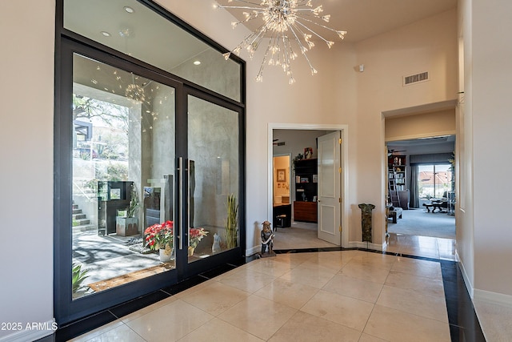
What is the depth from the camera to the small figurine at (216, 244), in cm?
407.0
